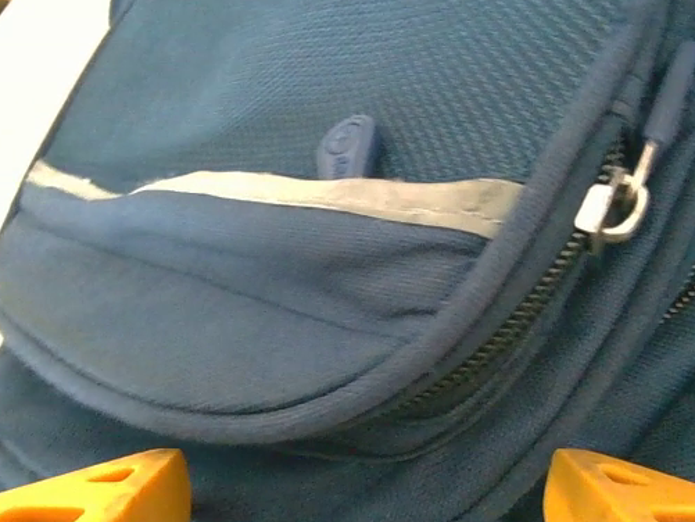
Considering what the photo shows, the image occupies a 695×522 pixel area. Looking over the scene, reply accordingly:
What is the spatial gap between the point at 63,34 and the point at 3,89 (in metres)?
0.13

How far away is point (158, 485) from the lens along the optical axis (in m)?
0.08

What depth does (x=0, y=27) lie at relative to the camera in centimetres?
56.8

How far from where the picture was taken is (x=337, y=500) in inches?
3.72

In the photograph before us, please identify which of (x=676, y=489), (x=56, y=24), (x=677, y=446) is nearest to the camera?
(x=676, y=489)

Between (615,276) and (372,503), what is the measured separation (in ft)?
0.18

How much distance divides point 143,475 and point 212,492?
0.073 ft

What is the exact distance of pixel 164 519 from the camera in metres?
0.09

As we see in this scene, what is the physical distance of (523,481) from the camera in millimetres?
89

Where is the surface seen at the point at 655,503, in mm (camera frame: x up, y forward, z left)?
(-32, 70, -41)

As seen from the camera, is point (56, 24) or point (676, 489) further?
point (56, 24)

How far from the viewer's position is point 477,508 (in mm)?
89

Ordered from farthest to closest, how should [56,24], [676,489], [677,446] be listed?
[56,24], [677,446], [676,489]

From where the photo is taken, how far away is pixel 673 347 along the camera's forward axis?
0.10 metres

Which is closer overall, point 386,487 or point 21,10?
point 386,487

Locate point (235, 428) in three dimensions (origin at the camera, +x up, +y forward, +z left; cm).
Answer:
(-2.6, 8.4, 1.7)

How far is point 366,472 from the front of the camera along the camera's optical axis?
0.09m

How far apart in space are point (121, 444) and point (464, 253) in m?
0.09

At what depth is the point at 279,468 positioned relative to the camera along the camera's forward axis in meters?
0.10

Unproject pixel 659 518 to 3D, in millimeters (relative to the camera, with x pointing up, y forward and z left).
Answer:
(-33, 68, -41)

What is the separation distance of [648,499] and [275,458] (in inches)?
2.35

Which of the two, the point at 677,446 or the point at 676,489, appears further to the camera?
the point at 677,446
